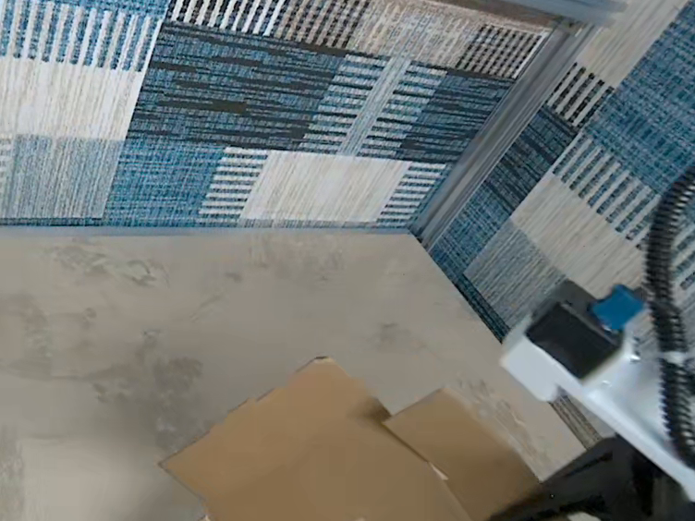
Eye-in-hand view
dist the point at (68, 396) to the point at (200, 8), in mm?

381 millimetres.

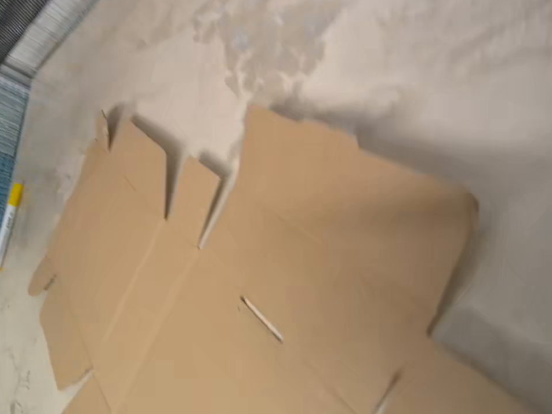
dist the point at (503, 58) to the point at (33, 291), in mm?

509 millimetres.

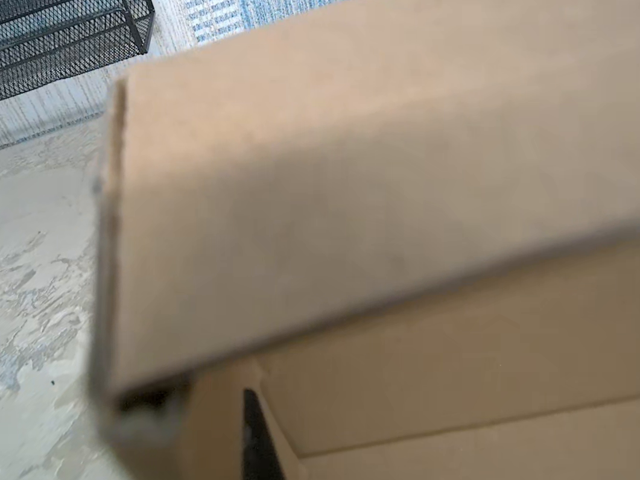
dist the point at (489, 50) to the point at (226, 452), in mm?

72 millimetres.

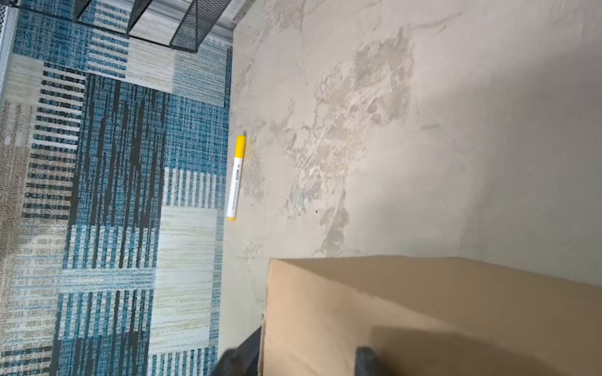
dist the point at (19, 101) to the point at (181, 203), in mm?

303 millimetres.

